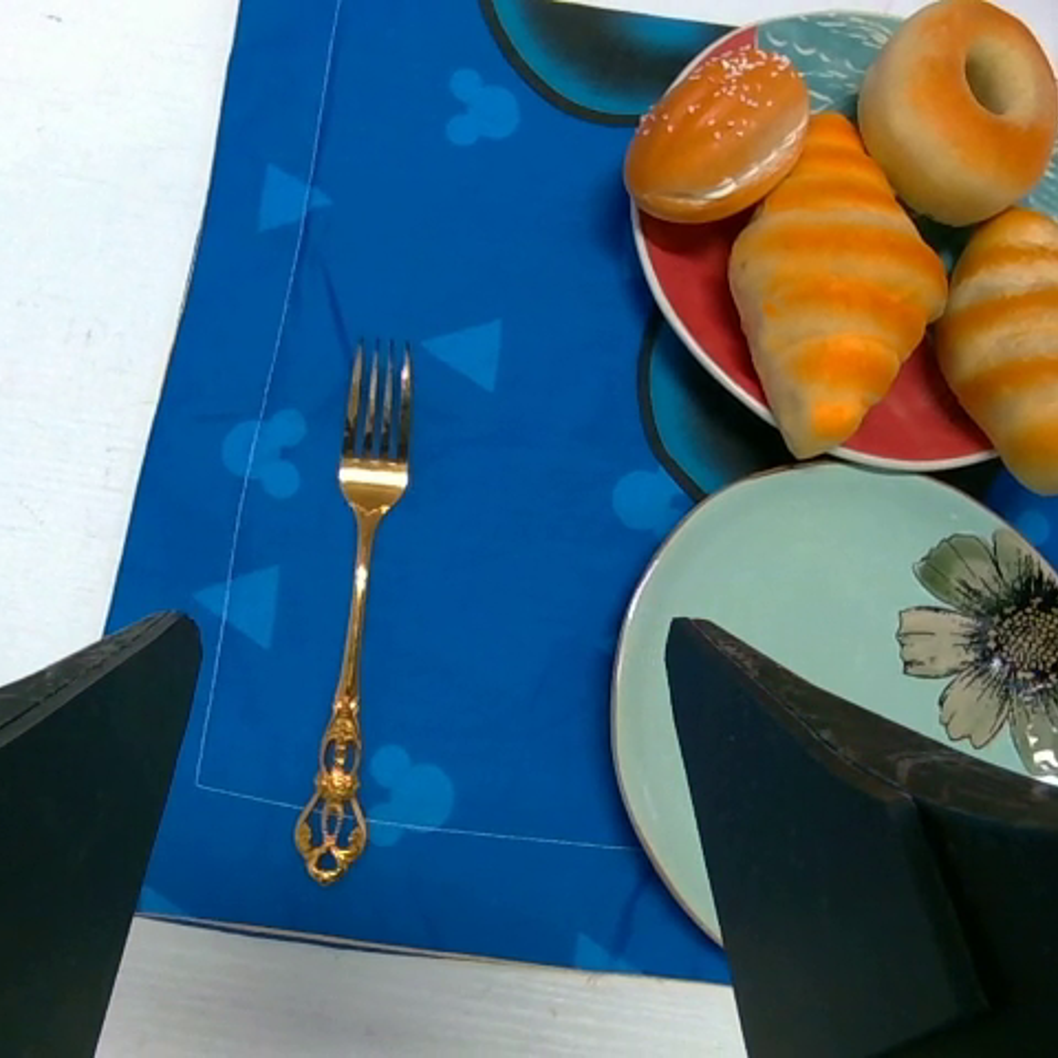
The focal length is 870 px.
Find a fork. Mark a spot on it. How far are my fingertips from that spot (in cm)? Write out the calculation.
Where the fingertips would meet: pixel (428, 634), depth ~ 14.9 cm
Fork: pixel (353, 596), depth ~ 33.5 cm
Ahead = object depth - fingertip depth = 33.5 - 14.9 = 18.6 cm
Right of the fingertips ~ -3.5 cm
Down from the fingertips ~ 0.6 cm
Total distance = sqrt(ahead**2 + right**2 + down**2) = sqrt(18.6**2 + (-3.5)**2 + 0.6**2) = 18.9 cm
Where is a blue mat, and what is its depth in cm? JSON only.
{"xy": [477, 552], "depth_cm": 34.3}
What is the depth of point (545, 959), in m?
0.312
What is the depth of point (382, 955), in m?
0.310
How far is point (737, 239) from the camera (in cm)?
34.3
